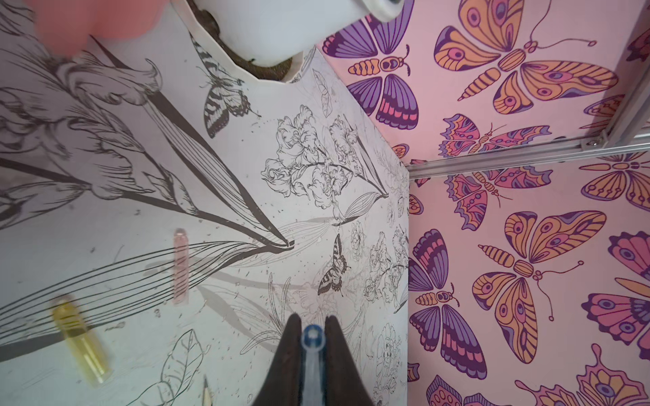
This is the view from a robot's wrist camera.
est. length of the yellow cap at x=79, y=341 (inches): 2.2
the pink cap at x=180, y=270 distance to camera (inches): 7.0
